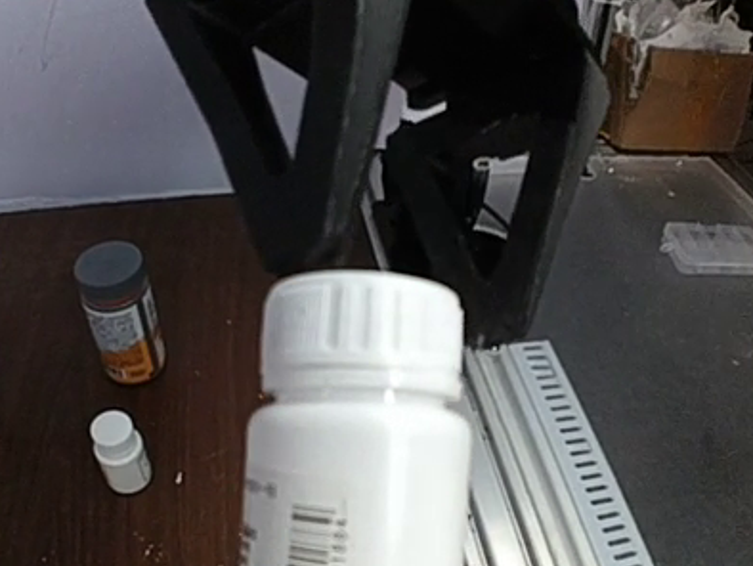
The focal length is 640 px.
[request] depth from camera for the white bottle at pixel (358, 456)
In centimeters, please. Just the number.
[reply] 7.8
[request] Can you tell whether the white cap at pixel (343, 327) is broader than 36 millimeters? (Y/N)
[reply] N
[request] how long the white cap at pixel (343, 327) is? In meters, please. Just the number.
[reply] 0.028
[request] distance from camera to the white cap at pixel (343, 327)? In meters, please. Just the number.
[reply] 0.083
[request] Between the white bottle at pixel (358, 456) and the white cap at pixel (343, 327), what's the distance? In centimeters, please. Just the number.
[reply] 1.7
